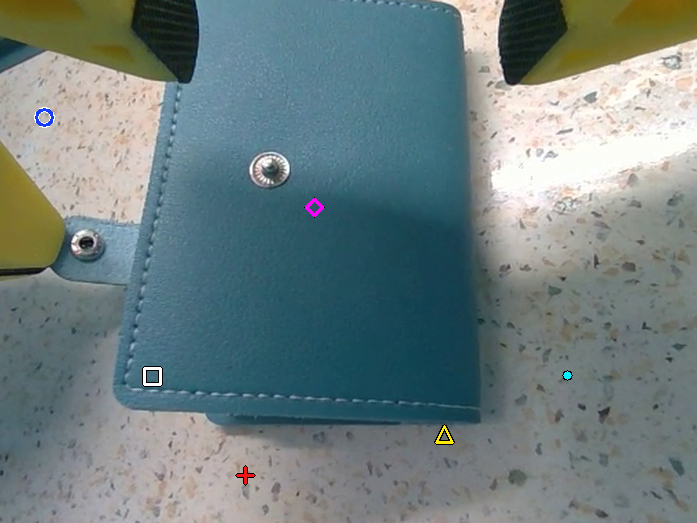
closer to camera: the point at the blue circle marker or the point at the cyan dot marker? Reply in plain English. Comparing the point at the blue circle marker with the point at the cyan dot marker, the nearer to the camera is the point at the cyan dot marker.
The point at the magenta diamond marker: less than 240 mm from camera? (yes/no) Yes
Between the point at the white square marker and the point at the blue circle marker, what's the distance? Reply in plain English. Straight-line distance, the point at the white square marker to the point at the blue circle marker: 194 mm.
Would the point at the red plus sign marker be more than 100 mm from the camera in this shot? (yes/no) Yes
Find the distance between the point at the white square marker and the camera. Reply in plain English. The distance between the lens and the point at the white square marker is 108 mm.
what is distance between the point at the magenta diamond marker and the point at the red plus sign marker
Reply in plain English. Straight-line distance, the point at the magenta diamond marker to the point at the red plus sign marker: 78 mm.
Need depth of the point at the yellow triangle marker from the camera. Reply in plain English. From where the picture was taken, the point at the yellow triangle marker is about 125 mm away.
